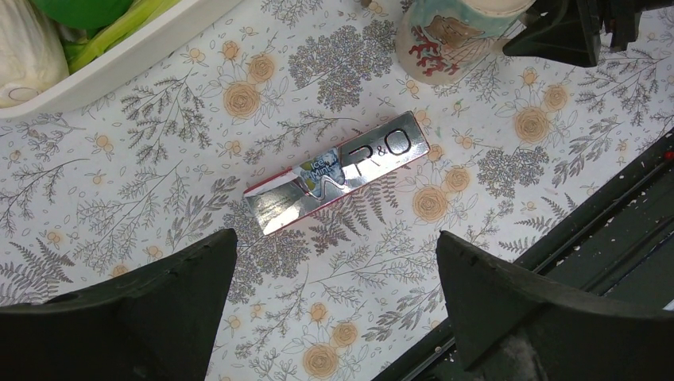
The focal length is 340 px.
(1) How much further along its pointing direction must the tool tip go to reach the level of the mug at (x=452, y=29)? Tell me briefly.
Solution: It's 7.7 inches.
(2) How should I move, left or right, to get my gripper in line with the mug at (x=452, y=29)? Tell me briefly.
Solution: Confirmed: right.
(3) Given the gripper's current pointing direction, how far ahead of the fingertips is the silver toothpaste box at (x=284, y=198)? Tell me briefly.
Solution: Still 5.1 inches.
